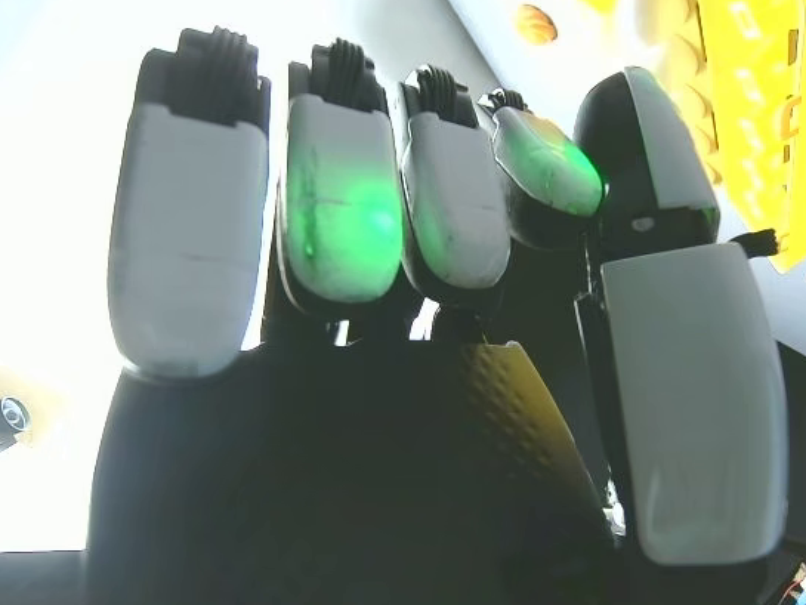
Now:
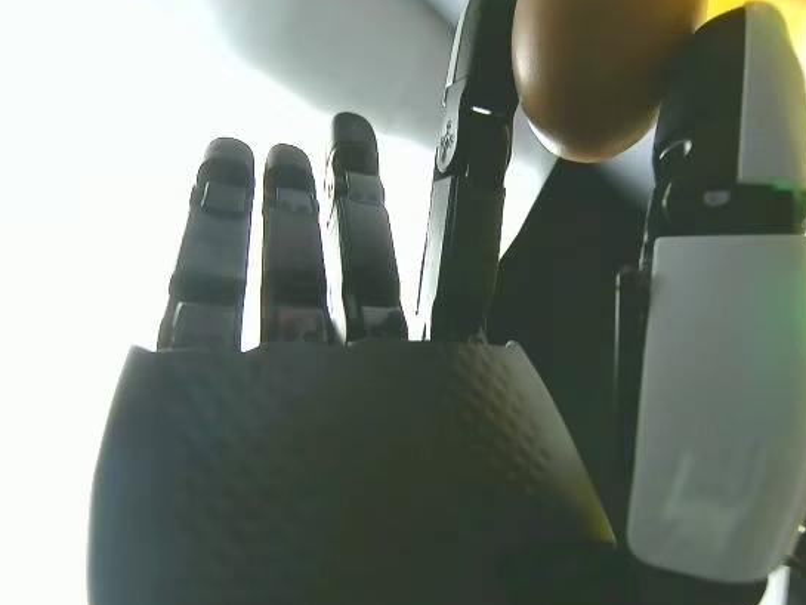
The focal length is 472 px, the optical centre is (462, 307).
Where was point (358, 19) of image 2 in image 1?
[422, 26]
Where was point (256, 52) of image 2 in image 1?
[359, 23]
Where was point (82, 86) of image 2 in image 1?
[263, 6]
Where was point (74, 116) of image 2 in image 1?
[253, 21]
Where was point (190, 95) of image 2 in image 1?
[315, 34]
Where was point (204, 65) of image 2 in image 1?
[329, 20]
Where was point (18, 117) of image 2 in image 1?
[226, 10]
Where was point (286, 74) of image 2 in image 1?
[371, 43]
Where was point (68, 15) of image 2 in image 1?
out of view
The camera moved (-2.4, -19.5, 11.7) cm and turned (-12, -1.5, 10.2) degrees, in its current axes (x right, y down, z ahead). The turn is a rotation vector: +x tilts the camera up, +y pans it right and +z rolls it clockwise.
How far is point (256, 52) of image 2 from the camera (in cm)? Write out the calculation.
In image 1: (359, 23)
Lens distortion: too large to triangulate
Depth by eye: about 27.5 cm
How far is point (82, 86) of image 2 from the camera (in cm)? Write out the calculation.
In image 1: (263, 6)
Lens distortion: too large to triangulate
Depth by eye: about 22.6 cm
